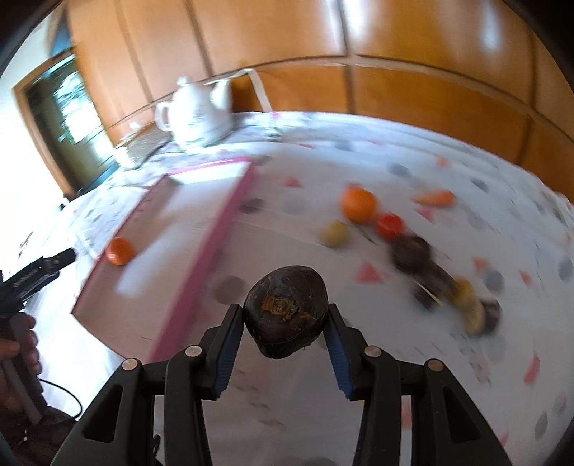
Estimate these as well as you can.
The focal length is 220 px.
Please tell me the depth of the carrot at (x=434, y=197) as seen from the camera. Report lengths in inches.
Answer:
Close to 8.9 in.
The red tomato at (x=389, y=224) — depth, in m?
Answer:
Approximately 0.202 m.
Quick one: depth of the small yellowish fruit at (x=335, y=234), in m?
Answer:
0.207 m or so.
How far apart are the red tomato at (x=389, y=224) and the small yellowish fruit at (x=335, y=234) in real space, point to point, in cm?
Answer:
Best guess: 5.8 cm.
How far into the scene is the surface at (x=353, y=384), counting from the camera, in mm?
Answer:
61 mm.
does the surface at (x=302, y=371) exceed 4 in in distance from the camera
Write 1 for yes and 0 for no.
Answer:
1
